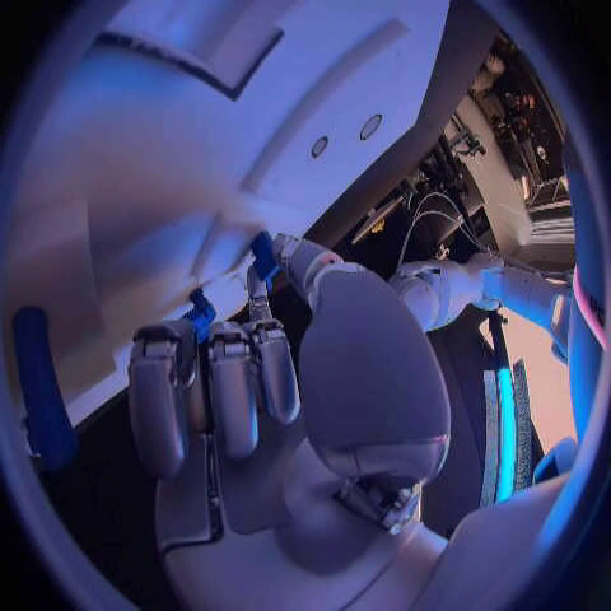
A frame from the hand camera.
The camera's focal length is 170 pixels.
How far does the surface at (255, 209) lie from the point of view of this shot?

About 0.104 m

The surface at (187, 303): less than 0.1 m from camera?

No

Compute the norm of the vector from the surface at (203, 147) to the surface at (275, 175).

About 0.045 m

